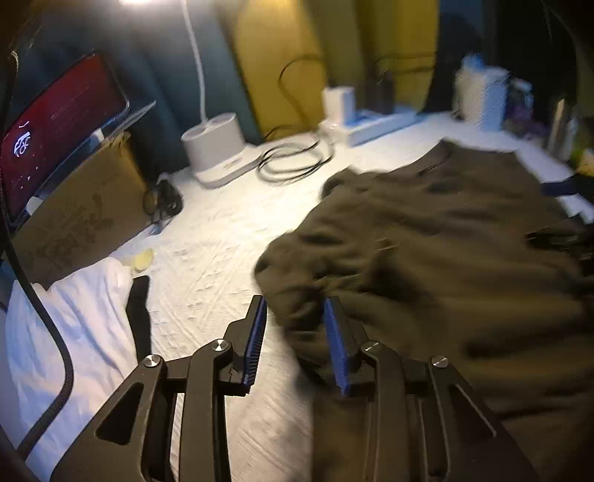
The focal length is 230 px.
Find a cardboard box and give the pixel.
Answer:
[78,211]

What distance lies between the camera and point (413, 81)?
12.42 inches

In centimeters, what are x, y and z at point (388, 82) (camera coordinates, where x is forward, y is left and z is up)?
(28.3, -15.3, 27.0)

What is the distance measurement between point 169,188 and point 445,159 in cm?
39.5

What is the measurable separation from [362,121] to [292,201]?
19.7cm

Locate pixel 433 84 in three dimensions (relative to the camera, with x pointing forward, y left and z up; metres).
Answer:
(0.318, -0.284, 0.334)

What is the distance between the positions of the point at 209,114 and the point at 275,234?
0.787 feet

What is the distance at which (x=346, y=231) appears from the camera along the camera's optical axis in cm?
18.8

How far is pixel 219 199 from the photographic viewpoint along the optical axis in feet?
0.906

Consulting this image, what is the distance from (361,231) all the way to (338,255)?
3.5 centimetres

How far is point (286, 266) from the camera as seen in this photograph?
16.5 centimetres

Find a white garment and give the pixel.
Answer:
(74, 326)

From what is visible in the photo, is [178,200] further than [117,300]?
Yes

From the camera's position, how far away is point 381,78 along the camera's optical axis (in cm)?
28.0

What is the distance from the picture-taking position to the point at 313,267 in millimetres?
164

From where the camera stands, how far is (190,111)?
0.280 metres

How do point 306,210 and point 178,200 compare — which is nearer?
point 306,210

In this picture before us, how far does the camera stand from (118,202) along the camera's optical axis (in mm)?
218

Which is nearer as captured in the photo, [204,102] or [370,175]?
[370,175]
